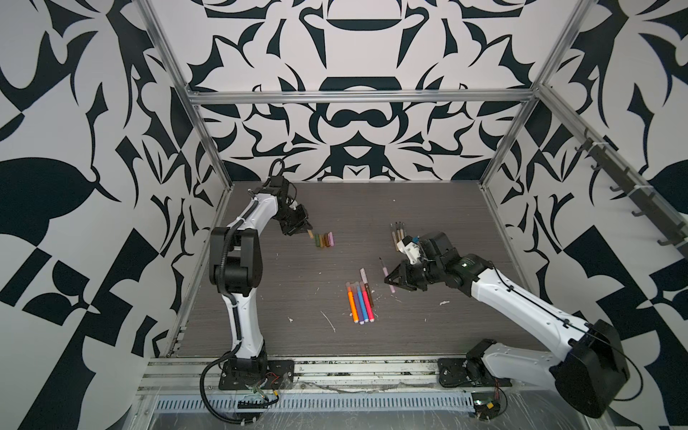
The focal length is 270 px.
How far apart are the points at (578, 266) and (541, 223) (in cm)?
19.0
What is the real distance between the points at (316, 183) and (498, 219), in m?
0.812
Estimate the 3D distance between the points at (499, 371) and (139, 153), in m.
1.067
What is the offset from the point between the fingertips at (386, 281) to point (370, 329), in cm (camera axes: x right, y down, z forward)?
-4.0, 16.2, 5.2
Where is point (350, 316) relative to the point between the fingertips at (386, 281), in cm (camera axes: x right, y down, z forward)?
-10.2, 13.2, 7.2
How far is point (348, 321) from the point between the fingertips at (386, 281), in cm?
19.0
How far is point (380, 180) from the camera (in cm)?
126.7
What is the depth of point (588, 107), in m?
0.751
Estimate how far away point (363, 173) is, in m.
1.240
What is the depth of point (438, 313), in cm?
86.3
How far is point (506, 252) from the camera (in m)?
1.028
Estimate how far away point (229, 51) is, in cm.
85.0
